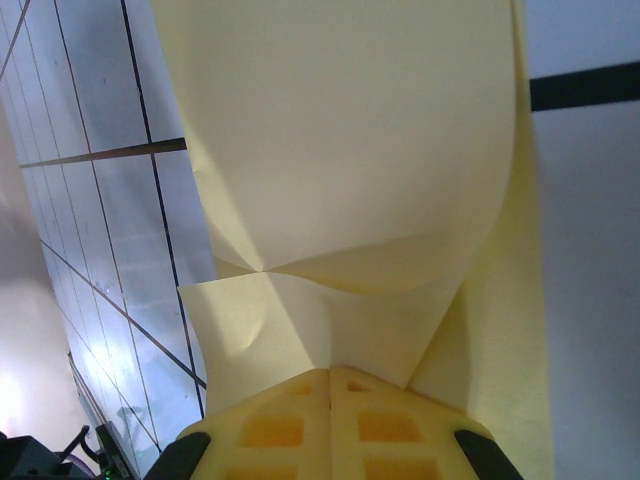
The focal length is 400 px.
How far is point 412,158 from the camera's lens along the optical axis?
2.54 inches

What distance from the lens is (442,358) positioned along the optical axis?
70 mm

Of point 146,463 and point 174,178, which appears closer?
point 174,178

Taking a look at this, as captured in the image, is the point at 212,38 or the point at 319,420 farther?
the point at 212,38

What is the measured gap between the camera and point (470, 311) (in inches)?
2.49

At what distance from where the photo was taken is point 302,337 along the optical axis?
0.100m

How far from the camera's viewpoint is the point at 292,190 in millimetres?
90

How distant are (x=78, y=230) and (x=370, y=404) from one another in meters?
0.312

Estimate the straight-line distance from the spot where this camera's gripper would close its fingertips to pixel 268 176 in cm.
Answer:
5.3

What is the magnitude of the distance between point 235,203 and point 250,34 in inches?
1.67

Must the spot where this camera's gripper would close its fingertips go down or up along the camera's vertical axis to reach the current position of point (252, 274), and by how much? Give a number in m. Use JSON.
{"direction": "up", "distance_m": 0.026}

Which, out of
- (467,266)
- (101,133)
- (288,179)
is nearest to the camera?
(467,266)

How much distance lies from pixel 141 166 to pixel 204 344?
8.3 centimetres

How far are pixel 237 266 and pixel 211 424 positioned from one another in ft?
0.187

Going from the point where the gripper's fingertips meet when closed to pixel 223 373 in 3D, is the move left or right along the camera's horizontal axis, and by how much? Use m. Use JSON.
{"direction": "left", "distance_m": 0.033}

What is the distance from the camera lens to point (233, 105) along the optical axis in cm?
9.9

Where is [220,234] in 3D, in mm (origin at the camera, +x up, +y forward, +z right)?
(3, 120, -30)

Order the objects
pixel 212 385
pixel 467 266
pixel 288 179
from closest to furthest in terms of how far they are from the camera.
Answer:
pixel 467 266 < pixel 288 179 < pixel 212 385

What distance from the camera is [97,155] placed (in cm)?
21.4

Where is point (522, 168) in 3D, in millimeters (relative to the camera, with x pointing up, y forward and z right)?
(10, 52, 27)

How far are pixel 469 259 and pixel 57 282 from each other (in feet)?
1.927

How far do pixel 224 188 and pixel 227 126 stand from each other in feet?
0.057

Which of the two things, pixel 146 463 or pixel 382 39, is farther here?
pixel 146 463

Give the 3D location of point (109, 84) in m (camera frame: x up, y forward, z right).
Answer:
(0.069, 0.170, -0.091)

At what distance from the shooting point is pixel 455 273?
64 mm

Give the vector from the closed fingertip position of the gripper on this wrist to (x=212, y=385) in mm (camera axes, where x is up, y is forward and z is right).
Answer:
(-13, 38, -38)

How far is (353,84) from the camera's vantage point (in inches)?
2.75
